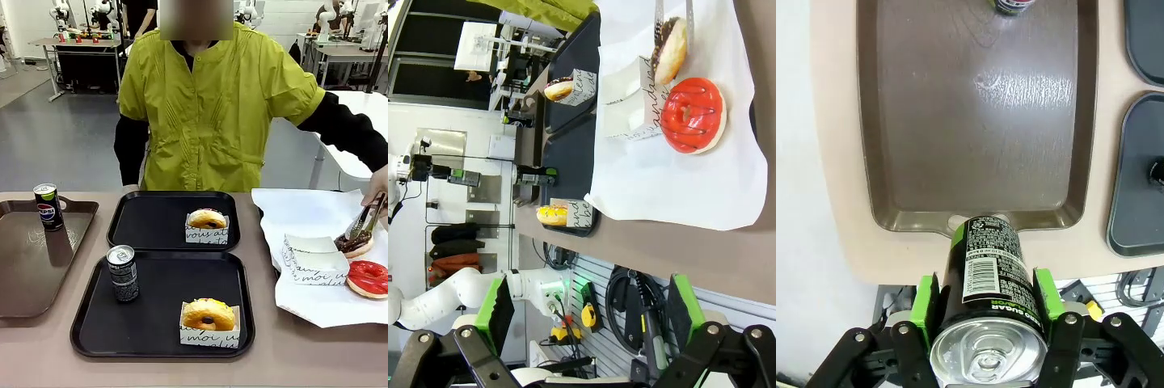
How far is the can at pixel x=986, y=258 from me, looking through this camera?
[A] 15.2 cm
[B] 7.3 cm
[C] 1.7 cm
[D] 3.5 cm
A

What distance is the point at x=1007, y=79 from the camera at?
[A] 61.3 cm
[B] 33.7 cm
B

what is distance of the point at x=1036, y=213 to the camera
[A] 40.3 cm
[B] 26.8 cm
A

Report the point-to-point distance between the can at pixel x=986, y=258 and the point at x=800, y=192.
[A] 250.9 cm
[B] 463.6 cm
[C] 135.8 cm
C

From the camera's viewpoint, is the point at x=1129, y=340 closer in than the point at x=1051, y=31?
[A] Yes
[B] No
A

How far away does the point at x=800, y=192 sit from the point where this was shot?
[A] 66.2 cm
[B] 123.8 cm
B

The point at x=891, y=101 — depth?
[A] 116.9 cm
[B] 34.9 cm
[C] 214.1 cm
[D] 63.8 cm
B

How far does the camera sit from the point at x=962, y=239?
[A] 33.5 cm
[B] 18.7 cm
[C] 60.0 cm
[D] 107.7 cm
B

